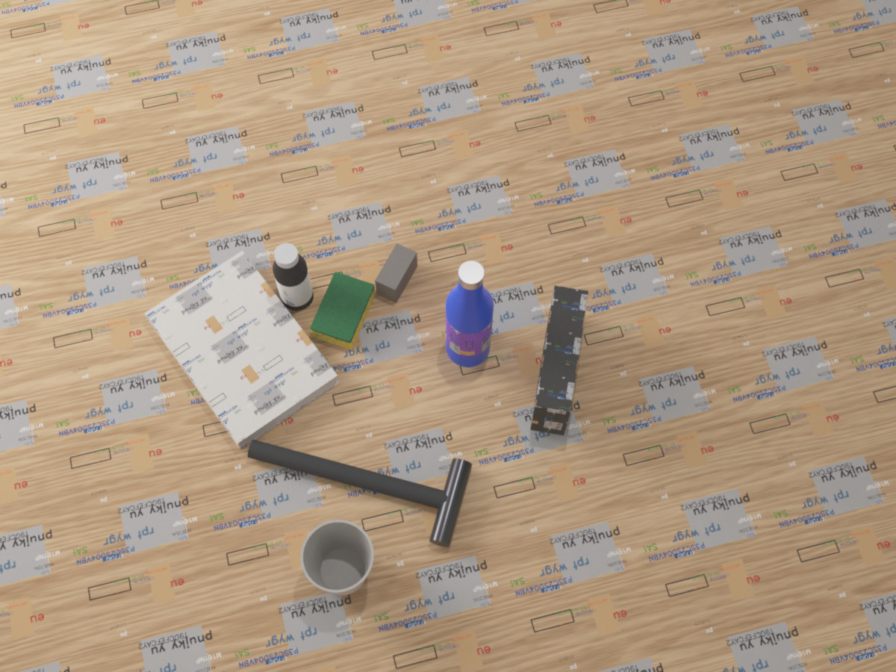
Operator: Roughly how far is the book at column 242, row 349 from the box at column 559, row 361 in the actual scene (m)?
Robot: 0.42 metres
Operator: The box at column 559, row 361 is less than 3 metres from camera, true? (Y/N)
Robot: Y
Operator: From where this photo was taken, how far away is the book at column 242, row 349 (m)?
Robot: 1.59 metres
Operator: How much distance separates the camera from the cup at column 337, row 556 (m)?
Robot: 1.50 metres
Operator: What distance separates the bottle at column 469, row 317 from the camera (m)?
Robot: 1.47 metres
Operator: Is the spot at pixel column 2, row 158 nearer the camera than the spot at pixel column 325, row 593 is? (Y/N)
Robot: N
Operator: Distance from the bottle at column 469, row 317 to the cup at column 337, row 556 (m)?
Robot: 0.34 metres
